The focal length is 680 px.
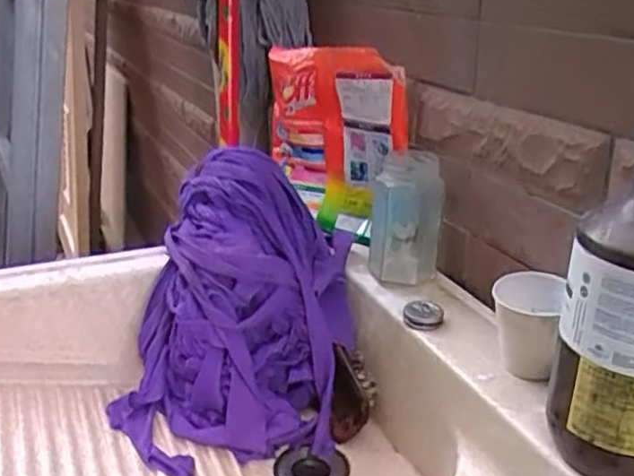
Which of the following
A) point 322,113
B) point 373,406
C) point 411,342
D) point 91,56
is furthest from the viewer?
point 91,56

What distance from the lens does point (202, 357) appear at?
1.935 ft

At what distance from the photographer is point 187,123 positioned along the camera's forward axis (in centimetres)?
147.1

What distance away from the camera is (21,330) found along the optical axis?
2.049 feet

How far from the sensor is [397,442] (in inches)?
23.48

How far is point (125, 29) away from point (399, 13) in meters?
1.363

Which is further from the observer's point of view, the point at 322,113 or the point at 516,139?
the point at 322,113

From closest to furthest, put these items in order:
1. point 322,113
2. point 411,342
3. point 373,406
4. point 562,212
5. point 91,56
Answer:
1. point 562,212
2. point 411,342
3. point 373,406
4. point 322,113
5. point 91,56

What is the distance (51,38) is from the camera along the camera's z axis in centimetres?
104.2

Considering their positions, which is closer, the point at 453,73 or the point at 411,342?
the point at 411,342

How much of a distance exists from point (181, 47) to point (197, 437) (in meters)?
0.961

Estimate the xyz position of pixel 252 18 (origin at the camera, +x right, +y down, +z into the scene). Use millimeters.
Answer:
(-76, -260, 803)

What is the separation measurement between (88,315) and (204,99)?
0.750 meters

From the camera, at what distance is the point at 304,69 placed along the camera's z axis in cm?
68.1

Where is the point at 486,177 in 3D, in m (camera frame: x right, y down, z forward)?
(0.144, -0.052, 0.577)

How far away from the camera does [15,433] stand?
539 millimetres

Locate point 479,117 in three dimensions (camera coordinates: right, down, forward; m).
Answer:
(0.132, -0.098, 0.553)

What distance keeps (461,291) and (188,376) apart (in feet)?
0.848

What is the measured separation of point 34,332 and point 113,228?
71.72 inches

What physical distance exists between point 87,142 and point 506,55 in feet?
5.152

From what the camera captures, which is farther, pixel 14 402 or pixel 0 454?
pixel 14 402

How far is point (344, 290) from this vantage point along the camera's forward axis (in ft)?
2.132

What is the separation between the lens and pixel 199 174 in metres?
0.625
